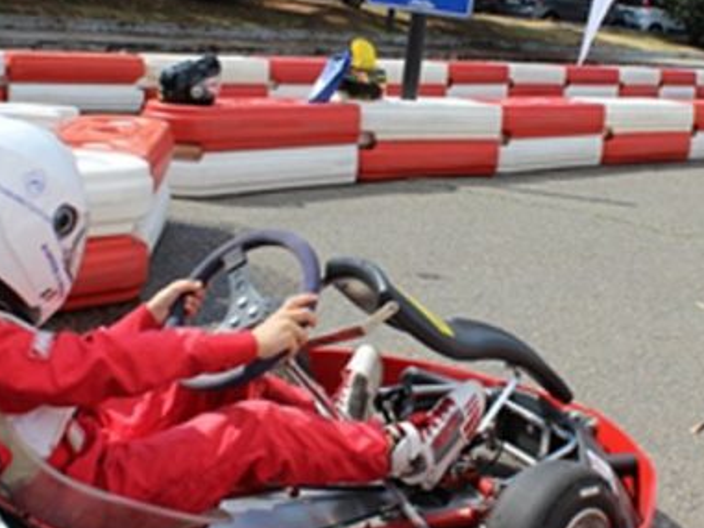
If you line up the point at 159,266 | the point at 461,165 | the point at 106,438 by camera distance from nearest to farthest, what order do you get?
the point at 106,438 < the point at 159,266 < the point at 461,165

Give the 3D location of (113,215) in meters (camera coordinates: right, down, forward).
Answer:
(-0.93, -0.19, 5.17)

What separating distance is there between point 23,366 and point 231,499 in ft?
2.38

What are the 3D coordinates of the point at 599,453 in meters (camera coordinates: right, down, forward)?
(0.64, 0.49, 3.34)

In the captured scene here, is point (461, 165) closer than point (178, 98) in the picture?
No

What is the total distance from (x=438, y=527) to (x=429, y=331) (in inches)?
18.7

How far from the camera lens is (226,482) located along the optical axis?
9.38 ft

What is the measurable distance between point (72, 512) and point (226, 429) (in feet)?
1.30

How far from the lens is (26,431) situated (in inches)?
103

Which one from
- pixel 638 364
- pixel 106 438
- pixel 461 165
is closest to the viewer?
pixel 106 438

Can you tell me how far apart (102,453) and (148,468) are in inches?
3.9

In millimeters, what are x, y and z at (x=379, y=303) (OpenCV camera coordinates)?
(69, 96, 3164)

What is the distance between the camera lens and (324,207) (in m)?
7.59

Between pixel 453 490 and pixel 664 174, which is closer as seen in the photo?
pixel 453 490

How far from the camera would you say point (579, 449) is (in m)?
3.28

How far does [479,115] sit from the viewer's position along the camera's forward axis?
912 centimetres

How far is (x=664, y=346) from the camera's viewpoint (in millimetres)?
5240

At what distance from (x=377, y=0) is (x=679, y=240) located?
11.2 feet

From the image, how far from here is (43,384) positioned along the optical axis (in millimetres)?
2493

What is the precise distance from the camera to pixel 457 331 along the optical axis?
3355 millimetres

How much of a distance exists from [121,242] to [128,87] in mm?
6129

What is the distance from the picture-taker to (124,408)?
10.3 feet

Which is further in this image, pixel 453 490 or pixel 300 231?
pixel 300 231
